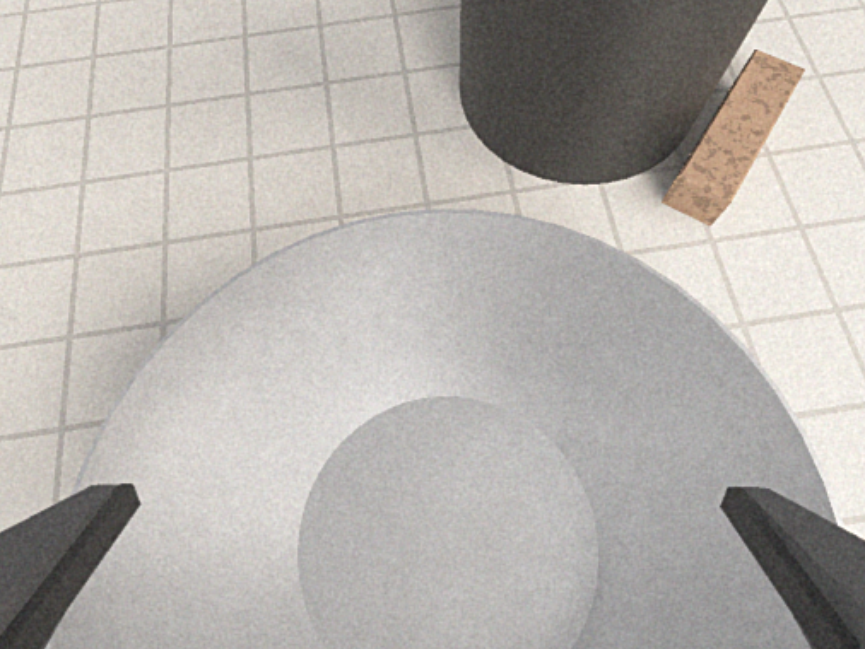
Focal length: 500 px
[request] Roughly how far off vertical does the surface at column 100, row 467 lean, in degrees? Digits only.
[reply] 30
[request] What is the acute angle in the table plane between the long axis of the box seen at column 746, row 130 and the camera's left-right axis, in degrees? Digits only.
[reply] 57
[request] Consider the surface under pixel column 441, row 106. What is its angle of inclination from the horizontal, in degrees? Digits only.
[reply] 0
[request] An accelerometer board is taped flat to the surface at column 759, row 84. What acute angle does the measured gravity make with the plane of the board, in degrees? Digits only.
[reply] 90
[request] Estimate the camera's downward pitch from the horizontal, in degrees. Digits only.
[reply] 67
